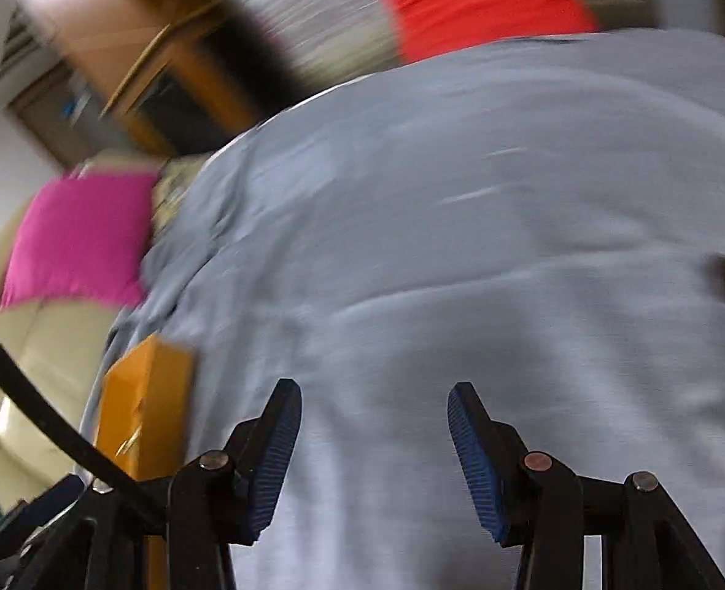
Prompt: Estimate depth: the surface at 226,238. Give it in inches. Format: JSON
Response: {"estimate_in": 26.4}

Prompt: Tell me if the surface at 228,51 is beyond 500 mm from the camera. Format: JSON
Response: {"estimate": true}

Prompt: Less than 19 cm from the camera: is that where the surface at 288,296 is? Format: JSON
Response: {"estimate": false}

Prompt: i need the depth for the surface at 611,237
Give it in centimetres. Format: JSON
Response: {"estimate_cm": 23.4}

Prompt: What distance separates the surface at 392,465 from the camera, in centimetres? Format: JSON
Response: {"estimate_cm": 23.9}

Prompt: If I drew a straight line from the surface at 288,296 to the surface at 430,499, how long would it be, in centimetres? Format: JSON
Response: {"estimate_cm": 28.7}

